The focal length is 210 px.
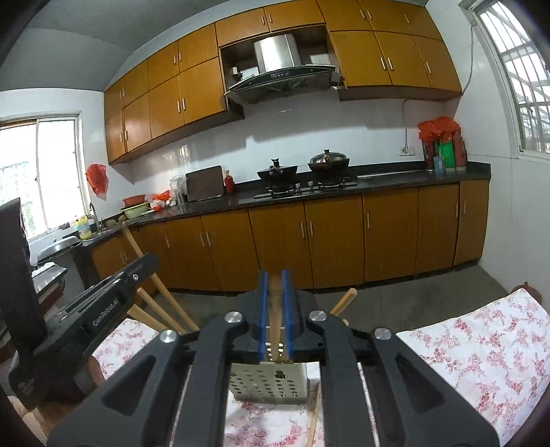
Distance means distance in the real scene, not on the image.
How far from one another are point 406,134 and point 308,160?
3.170 feet

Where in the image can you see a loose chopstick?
(314,423)

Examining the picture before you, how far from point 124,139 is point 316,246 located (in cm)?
211.1

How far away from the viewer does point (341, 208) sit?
1.28 metres

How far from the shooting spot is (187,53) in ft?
4.23

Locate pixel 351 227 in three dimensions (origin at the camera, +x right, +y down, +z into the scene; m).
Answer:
(0.500, 0.022, 1.300)

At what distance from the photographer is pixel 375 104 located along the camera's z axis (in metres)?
1.49

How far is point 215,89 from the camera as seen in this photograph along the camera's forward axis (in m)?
1.37

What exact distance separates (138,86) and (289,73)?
1536mm

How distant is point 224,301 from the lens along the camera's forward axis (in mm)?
1623

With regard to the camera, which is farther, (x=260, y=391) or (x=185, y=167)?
(x=185, y=167)

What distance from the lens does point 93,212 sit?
156.3 centimetres

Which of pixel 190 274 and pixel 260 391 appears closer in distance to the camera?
pixel 260 391

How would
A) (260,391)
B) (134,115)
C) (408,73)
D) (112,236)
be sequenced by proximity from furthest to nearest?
(134,115), (112,236), (408,73), (260,391)

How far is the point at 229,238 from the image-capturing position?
149.2 cm

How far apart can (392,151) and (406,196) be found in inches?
25.57

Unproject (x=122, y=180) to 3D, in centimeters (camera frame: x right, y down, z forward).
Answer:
(-181.9, -53.3, 204.2)

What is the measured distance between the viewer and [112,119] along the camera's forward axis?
162.2cm
